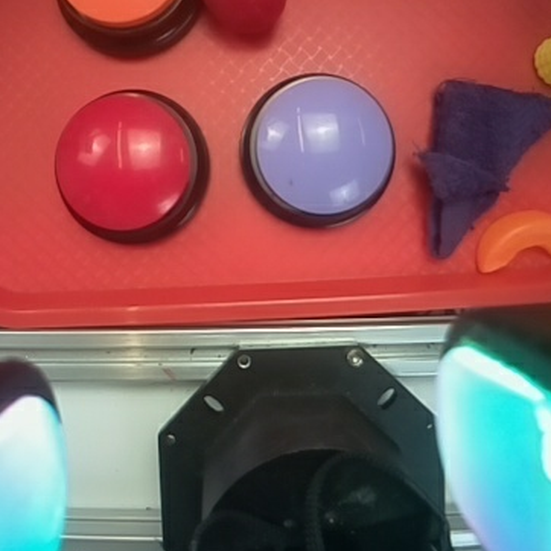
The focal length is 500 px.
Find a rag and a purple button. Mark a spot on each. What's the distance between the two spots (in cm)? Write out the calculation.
Rag: pixel (477, 151), depth ≈ 28.0 cm
Purple button: pixel (321, 143), depth ≈ 26.6 cm
Difference across the image ≈ 9.0 cm
Depth difference = 28.0 − 26.6 = 1.4 cm
Straight-line distance = √(difference across the image² + depth difference²) = √(9.0² + 1.4²) = 9.1 cm
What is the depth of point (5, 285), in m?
0.288
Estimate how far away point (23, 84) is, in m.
0.291
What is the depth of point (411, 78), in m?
0.296
